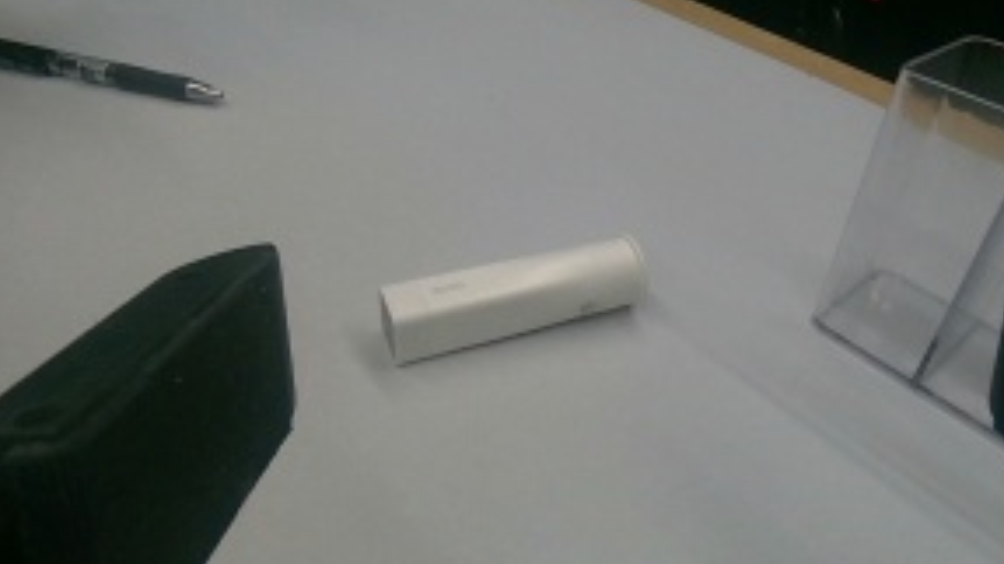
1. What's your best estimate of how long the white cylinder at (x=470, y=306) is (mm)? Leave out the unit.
90
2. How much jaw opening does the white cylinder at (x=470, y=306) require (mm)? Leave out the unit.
23
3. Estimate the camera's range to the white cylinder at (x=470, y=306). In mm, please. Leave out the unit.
241
